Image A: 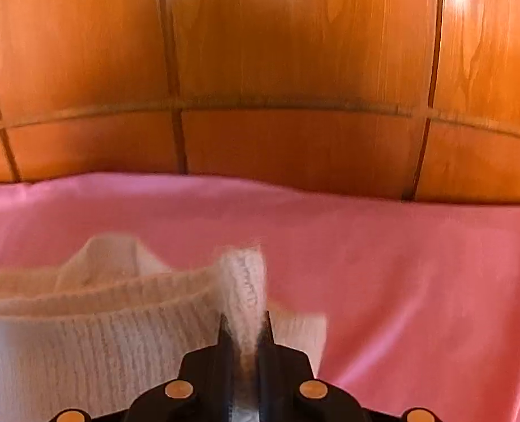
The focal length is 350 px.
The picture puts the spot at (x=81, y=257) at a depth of 0.389 meters.
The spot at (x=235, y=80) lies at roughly 0.515 meters from the camera.
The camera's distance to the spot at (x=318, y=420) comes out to 0.068 meters.
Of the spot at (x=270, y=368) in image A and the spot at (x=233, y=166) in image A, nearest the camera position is the spot at (x=270, y=368) in image A.
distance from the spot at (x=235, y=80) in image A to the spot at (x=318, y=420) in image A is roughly 0.514 meters
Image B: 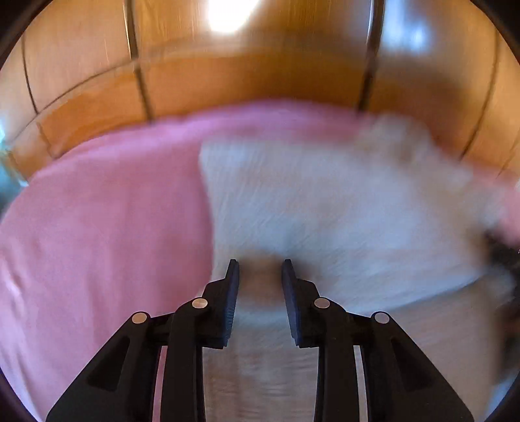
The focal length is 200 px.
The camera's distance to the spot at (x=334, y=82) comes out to 0.255 meters.
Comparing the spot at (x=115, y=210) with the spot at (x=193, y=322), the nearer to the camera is the spot at (x=193, y=322).
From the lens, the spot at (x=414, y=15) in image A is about 0.432 meters away.
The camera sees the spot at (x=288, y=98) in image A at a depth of 0.525 meters.
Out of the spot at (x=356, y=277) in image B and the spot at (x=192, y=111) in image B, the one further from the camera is the spot at (x=192, y=111) in image B.
